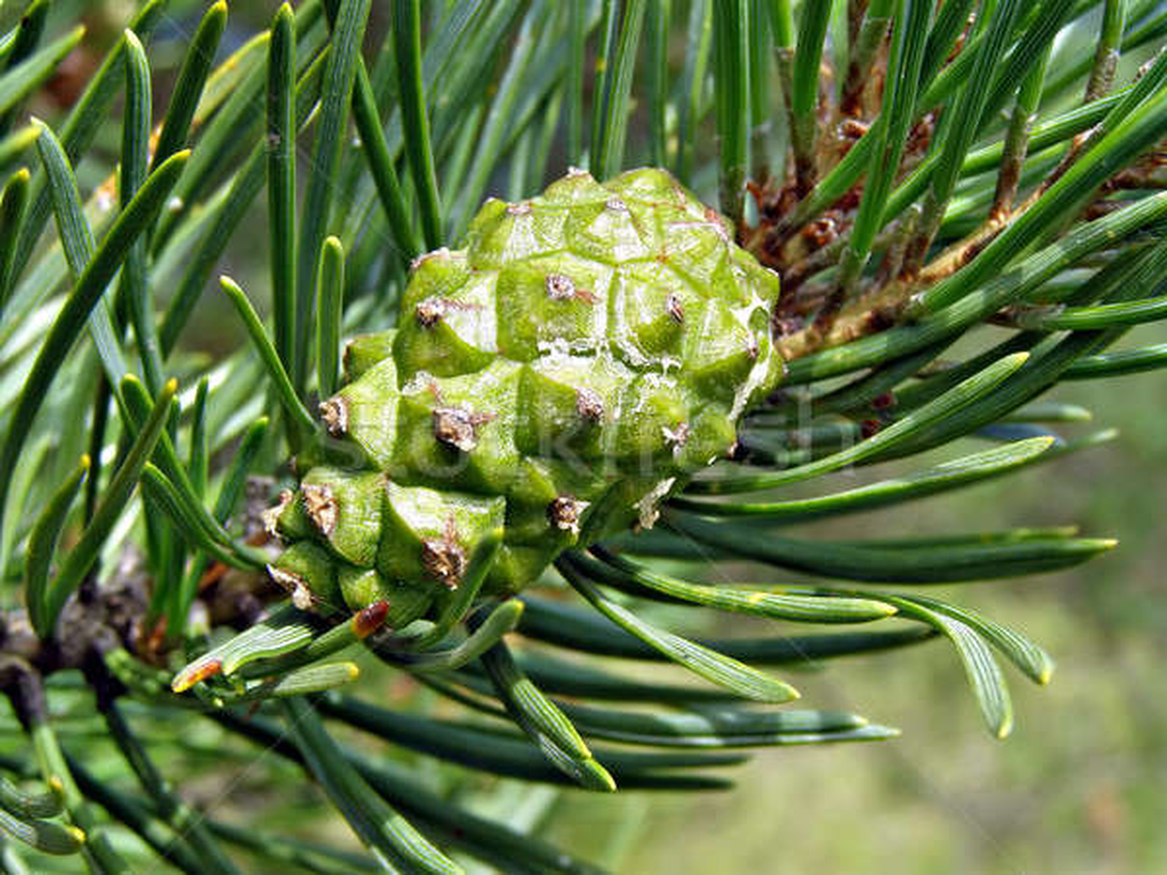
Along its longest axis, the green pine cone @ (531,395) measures 4.0 centimetres.
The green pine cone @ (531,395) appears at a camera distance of 11.6 centimetres.
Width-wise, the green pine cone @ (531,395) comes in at 2.4 centimetres.
